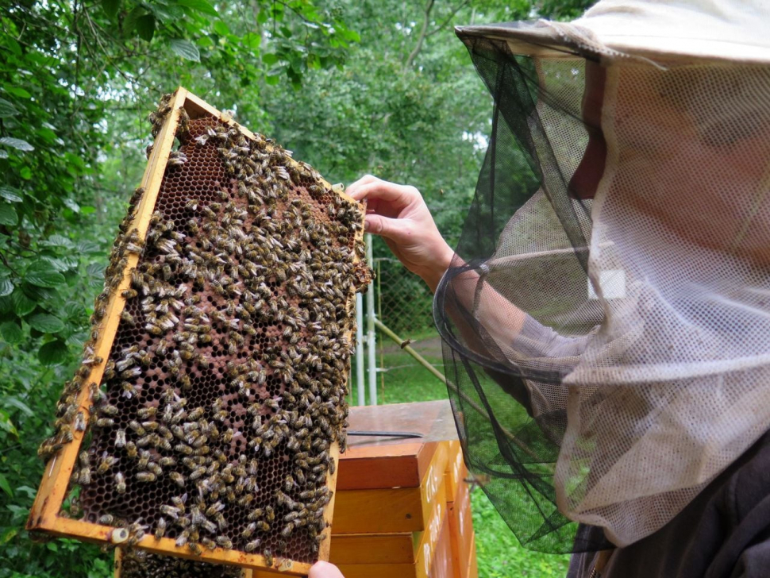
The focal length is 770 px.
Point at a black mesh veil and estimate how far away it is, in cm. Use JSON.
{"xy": [466, 347], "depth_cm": 64.0}
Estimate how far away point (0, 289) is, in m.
0.764
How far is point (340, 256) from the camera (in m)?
0.779
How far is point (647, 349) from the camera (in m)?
0.508
